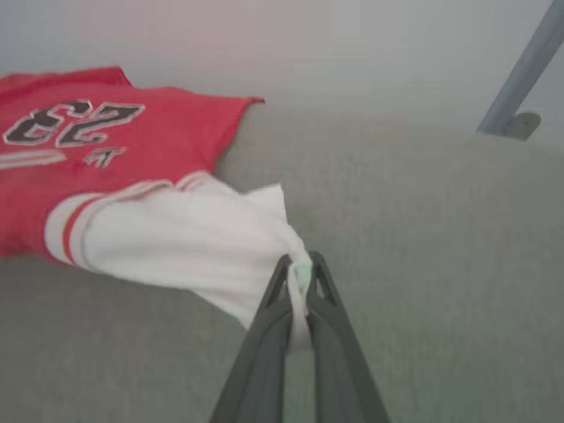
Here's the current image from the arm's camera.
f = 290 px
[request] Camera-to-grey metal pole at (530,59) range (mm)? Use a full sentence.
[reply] Relative to the camera, the grey metal pole at (530,59) sits at a depth of 337 millimeters.
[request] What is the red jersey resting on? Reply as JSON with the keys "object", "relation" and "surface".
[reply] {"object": "red jersey", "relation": "on", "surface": "grey flat surface"}
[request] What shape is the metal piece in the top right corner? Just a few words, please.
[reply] Long, straight and narrow
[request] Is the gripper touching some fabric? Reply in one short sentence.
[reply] Yes, the gripper has hold of some white fabric.
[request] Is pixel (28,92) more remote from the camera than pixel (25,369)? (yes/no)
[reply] Yes
